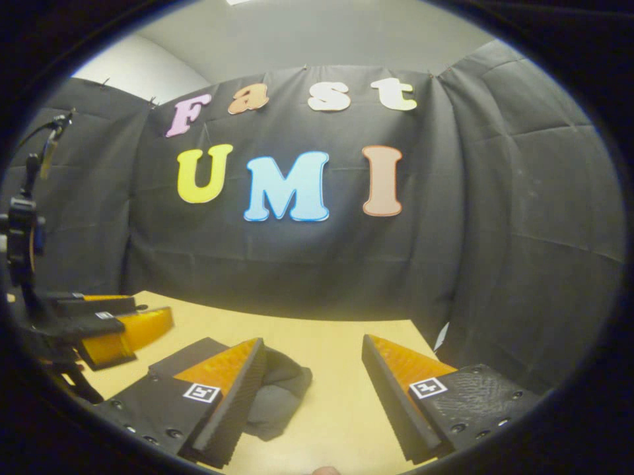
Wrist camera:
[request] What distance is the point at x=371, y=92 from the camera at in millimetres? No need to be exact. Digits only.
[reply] 757
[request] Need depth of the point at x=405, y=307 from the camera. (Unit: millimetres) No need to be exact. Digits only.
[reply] 804
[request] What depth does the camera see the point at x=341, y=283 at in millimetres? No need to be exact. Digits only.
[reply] 810
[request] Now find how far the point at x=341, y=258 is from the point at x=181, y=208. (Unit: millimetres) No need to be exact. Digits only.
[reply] 773
